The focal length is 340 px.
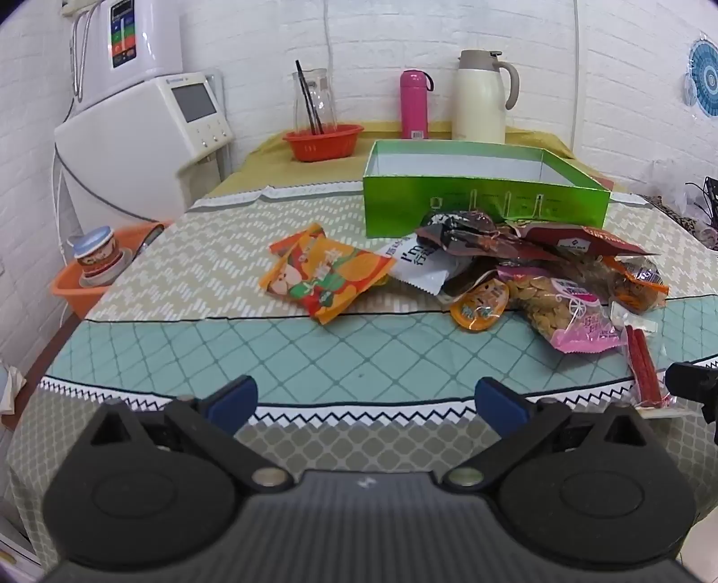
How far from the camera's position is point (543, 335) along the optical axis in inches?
7.93

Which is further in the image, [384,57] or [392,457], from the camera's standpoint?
[384,57]

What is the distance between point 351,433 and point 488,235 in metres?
0.18

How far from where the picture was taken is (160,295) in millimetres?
290

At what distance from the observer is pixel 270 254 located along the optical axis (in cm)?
33.7

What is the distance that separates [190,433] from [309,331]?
17.2cm

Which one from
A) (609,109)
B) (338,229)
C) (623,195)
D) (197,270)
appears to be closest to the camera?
(197,270)

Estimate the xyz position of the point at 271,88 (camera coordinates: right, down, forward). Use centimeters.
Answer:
(-24.9, -53.2, 70.1)

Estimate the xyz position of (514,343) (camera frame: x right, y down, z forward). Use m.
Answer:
(0.102, 0.032, 0.218)

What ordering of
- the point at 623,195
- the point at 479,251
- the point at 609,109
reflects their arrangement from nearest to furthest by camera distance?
1. the point at 479,251
2. the point at 623,195
3. the point at 609,109

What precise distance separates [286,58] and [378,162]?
0.47m

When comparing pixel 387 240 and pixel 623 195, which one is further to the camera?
pixel 623 195

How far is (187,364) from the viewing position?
216mm

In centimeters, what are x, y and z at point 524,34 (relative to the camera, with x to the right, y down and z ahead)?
(39.5, -67.4, 58.4)

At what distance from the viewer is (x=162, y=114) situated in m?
0.52

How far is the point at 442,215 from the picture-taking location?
261mm

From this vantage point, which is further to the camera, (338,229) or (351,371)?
(338,229)

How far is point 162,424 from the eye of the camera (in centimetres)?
7.5

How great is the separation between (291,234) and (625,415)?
363 millimetres

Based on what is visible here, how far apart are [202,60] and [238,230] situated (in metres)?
0.65

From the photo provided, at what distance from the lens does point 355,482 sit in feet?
0.19

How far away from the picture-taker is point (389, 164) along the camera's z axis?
0.49m

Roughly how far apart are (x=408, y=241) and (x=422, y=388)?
129 millimetres
